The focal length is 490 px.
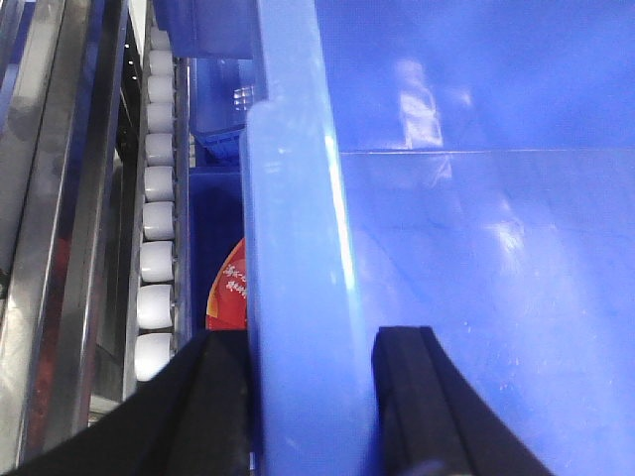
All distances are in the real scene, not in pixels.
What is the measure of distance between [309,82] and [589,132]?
0.954ft

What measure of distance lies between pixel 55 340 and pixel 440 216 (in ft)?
0.863

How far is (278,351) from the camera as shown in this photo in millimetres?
86

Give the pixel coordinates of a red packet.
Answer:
[229,288]

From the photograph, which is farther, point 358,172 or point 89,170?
point 89,170

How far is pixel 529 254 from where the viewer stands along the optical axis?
0.310 meters

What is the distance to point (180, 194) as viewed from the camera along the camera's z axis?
0.405m

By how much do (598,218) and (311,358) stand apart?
30.8 cm

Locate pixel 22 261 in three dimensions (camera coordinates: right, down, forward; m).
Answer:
(-0.188, 0.030, 0.332)

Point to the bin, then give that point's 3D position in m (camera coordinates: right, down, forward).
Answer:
[496, 298], at (0.115, 0.049, 0.295)

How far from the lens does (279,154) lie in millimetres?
101

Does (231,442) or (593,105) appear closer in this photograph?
(231,442)

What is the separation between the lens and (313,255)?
0.092 m

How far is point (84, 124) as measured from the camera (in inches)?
15.85

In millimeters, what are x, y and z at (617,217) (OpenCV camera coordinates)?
(206, 0, 326)

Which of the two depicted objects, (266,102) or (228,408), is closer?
(228,408)

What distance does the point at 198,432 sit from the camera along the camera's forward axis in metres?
0.073

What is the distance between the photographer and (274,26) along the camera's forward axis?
11.9 centimetres

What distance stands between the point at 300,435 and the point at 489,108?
0.890 feet
